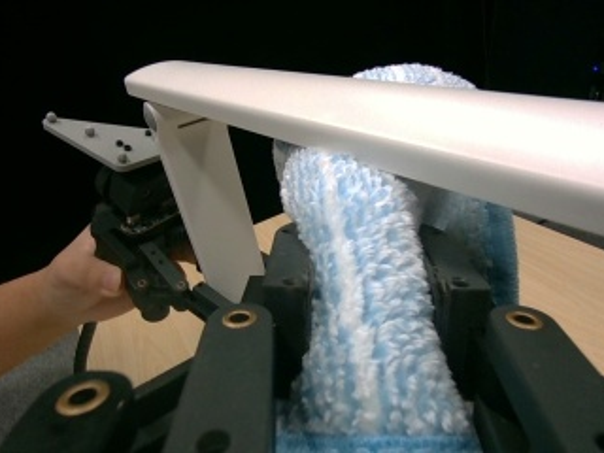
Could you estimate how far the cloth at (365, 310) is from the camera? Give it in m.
Approximately 0.074 meters.

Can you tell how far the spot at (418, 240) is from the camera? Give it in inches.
Its depth is about 3.3 inches.

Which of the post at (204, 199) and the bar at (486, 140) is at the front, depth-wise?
Going with the bar.

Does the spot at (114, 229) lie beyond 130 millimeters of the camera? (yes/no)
yes

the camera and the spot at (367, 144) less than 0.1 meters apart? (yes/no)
yes

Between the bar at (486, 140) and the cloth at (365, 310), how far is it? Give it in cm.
About 3.7 centimeters apart.

